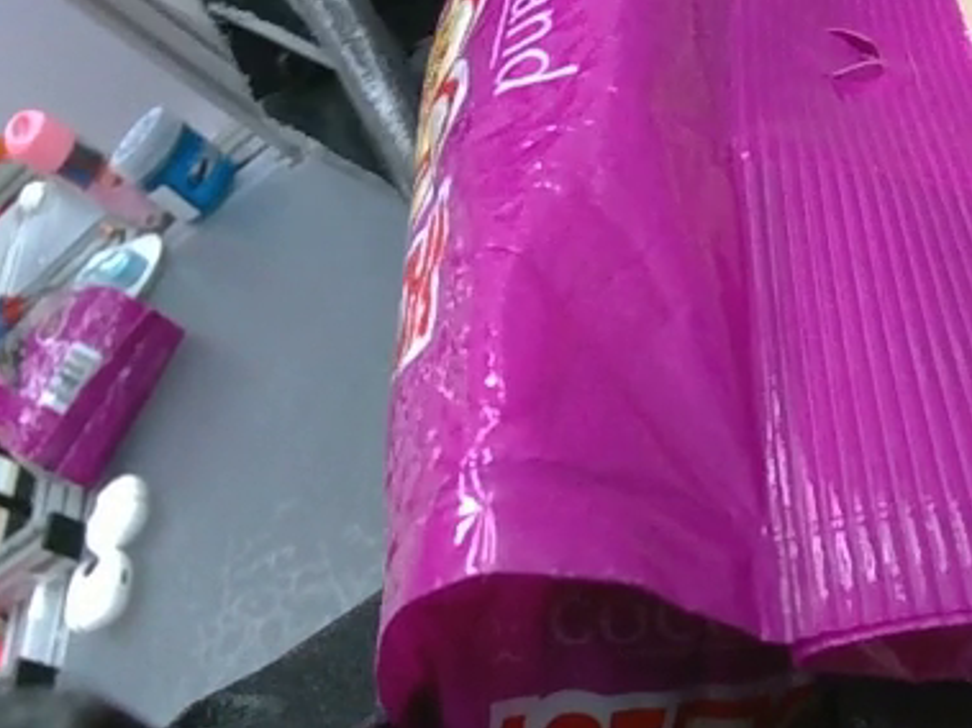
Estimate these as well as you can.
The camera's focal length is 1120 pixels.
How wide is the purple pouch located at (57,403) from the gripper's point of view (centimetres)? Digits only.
10.1

